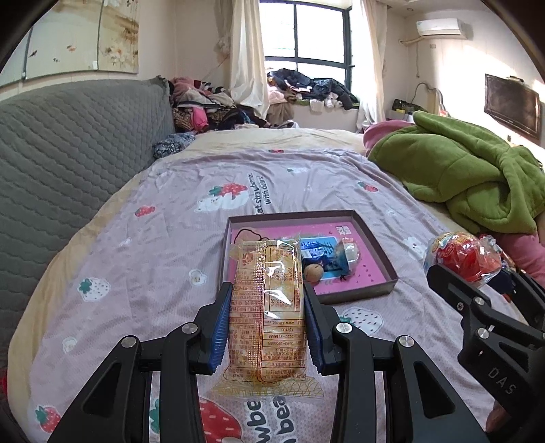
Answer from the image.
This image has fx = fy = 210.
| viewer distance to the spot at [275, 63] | 97.1 inches |
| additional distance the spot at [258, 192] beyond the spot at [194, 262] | 8.7 inches |
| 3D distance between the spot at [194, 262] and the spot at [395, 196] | 24.1 inches |
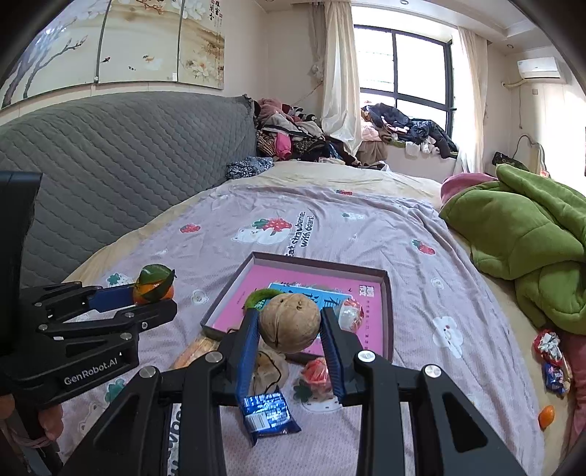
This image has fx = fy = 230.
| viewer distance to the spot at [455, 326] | 12.9 inches |
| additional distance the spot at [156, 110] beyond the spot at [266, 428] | 21.0 inches |
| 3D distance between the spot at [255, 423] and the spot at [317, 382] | 3.4 inches |
